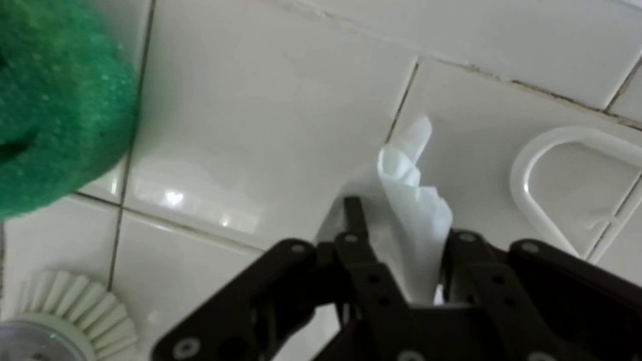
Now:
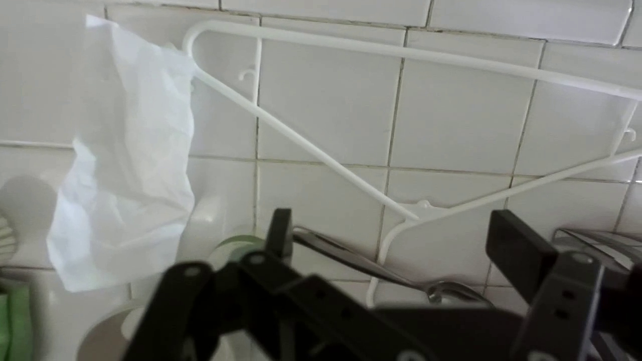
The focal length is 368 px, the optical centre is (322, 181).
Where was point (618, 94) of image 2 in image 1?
out of view
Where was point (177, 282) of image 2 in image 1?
on the gripper
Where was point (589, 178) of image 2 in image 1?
out of view
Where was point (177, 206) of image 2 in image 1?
out of view
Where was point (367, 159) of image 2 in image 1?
out of view
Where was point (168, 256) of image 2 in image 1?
out of view
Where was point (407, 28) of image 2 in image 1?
out of view
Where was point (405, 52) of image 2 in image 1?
out of view
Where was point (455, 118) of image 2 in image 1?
out of view
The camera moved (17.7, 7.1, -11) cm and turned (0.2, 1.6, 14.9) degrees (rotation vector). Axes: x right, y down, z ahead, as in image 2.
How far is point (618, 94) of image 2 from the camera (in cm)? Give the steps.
In image 1: out of view, so can't triangulate
Depth ≈ 30.4 cm
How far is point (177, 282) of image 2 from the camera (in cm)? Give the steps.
In image 1: it moves with the camera, so can't triangulate
Depth ≈ 10.3 cm
